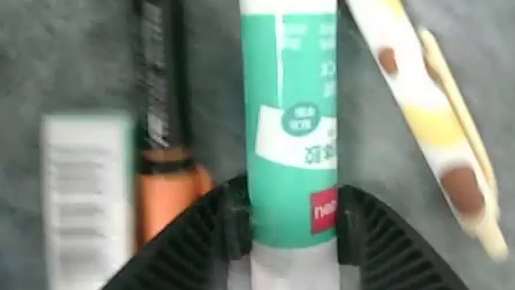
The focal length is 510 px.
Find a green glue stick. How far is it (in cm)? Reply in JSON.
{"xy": [288, 103], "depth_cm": 10.0}
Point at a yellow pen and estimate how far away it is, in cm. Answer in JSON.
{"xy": [387, 58], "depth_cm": 11.4}
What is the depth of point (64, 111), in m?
0.114
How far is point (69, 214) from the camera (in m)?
0.100
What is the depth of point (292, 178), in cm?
10.3
